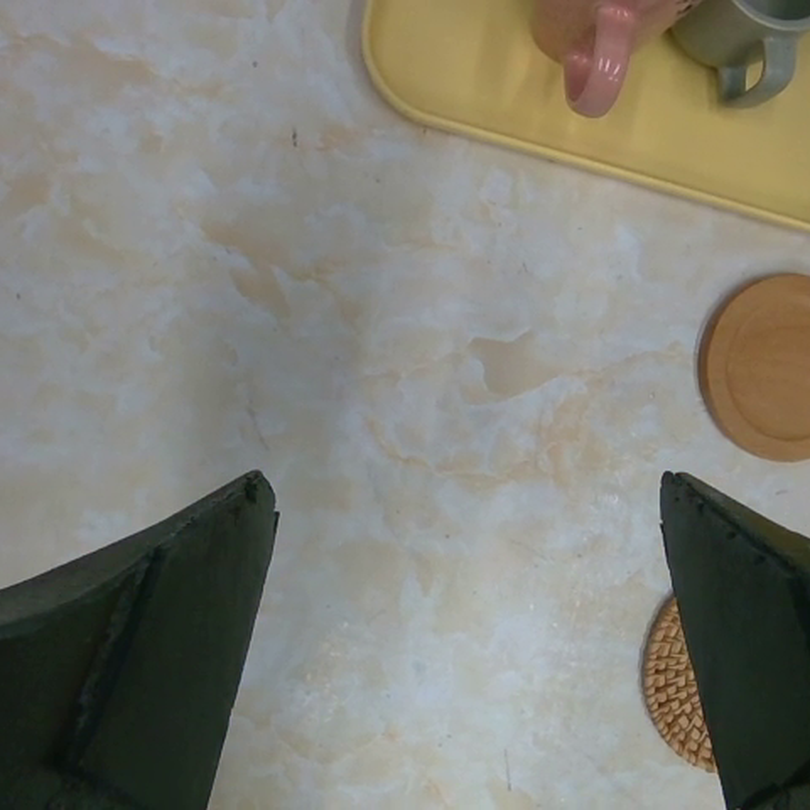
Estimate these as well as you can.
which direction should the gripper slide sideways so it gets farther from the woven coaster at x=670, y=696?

Left

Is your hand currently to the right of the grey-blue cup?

No

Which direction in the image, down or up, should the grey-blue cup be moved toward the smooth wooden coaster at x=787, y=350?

Down

